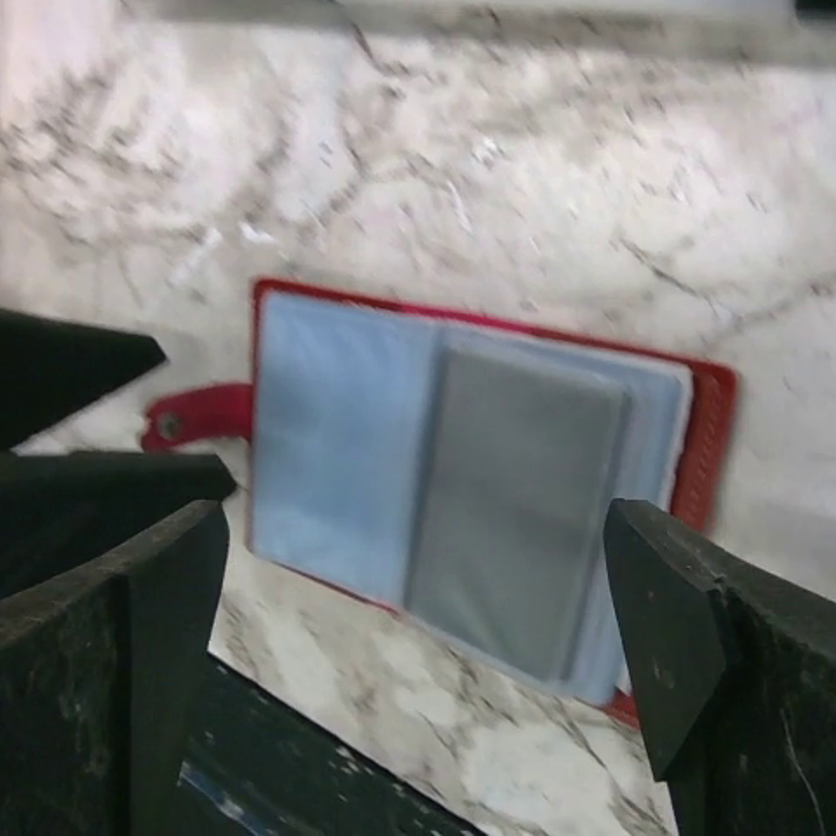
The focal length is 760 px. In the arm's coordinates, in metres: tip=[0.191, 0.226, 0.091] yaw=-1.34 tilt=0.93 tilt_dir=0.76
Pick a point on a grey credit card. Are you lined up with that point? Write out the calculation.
Grey credit card: at (530, 417)
Where the gripper would land, going straight down: (561, 467)
Gap right in the picture ≈ -0.009 m
Gap up in the picture ≈ 0.013 m
Picture right, in the arm's axes = (cos(yaw), sin(yaw)) = (cos(-1.34), sin(-1.34)) = (0.229, -0.973)
Picture up, in the arm's axes = (-sin(yaw), cos(yaw)) = (0.973, 0.229)
Move = gap right * picture right + gap up * picture up = -0.009 * (0.229, -0.973) + 0.013 * (0.973, 0.229) = (0.011, 0.012) m
Goal = tip + move = (0.191, 0.226) + (0.011, 0.012) = (0.202, 0.238) m
Distance to move = sqrt(0.011^2 + 0.012^2) = 0.016 m
Lined up (within 0.02 m)? 0.016 < 0.02, so yes
